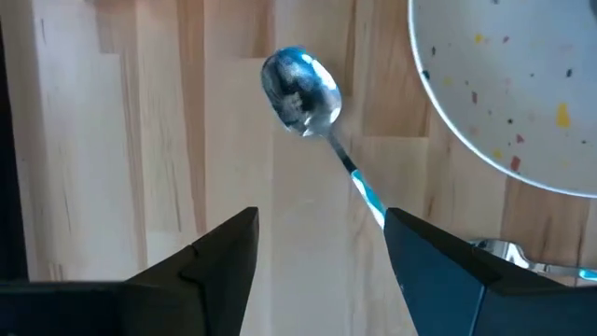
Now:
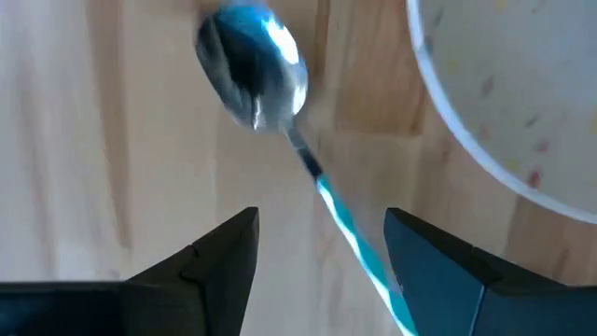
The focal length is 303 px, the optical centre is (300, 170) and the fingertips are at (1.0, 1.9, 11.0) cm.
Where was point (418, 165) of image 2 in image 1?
[427, 160]
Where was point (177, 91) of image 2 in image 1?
[245, 112]
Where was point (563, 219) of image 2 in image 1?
[545, 192]
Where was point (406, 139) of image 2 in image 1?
[416, 140]
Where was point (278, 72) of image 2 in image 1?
[319, 94]
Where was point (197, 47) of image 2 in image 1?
[262, 80]
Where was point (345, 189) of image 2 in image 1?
[374, 180]
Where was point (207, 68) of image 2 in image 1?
[269, 94]
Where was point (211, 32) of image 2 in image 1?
[273, 70]
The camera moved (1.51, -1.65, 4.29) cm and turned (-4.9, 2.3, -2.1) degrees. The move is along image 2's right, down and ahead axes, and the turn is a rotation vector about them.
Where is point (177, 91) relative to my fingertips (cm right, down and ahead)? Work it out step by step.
Same point in image 1: (245, 112)
Lens distortion: small
Without the rotation = (245, 112) rotated by (4.9, -2.3, 2.1) degrees = (234, 82)
Shift in x = 234 - 177 = 57 px
Pixels from centre = 234 - 300 = -66 px
Depth = (focal length * move right - pixels from centre * move ahead) / shift = (303 * 1.51 - (-66) * 4.29) / 57 = (457.53 - (-283.14)) / 57 = 740.67 / 57 = 13.0 cm
Right of the camera = (x - centre x) * depth / focal length = (177 - 300) * 13.0 / 303 = -5.3 cm
Down from the camera = (y - centre y) * depth / focal length = (91 - 170) * 13.0 / 303 = -3.4 cm
From the fingertips = (right, down, depth) - fingertips = (-5.3, -3.4, 13.0) - (1.0, 1.9, 11.0) = (-6.3, -5.3, 2.0) cm
Between the fingers? no
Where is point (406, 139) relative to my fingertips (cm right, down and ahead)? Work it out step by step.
Same point in image 1: (416, 140)
Lens distortion: small
Without the rotation = (416, 140) rotated by (4.9, -2.3, 2.1) degrees = (405, 118)
Shift in y = 118 - 139 = -21 px
Pixels from centre = 118 - 170 = -52 px
Depth = (focal length * move down - pixels from centre * move ahead) / shift = (303 * (-1.65) - (-52) * 4.29) / (-21) = (-499.95 - (-223.08)) / (-21) = -276.87 / (-21) = 13.2 cm
Right of the camera = (x - centre x) * depth / focal length = (406 - 300) * 13.2 / 303 = 4.6 cm
Down from the camera = (y - centre y) * depth / focal length = (139 - 170) * 13.2 / 303 = -1.4 cm
From the fingertips = (right, down, depth) - fingertips = (4.6, -1.4, 13.2) - (1.0, 1.9, 11.0) = (3.6, -3.3, 2.2) cm
Between the fingers? no
